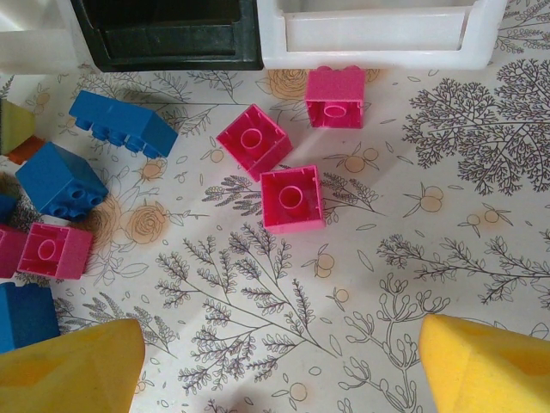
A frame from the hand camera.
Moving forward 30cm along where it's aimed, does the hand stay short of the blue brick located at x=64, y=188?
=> no
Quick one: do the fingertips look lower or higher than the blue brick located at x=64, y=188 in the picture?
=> lower
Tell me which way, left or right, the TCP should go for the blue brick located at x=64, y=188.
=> left
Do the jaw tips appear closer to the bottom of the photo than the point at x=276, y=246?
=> yes
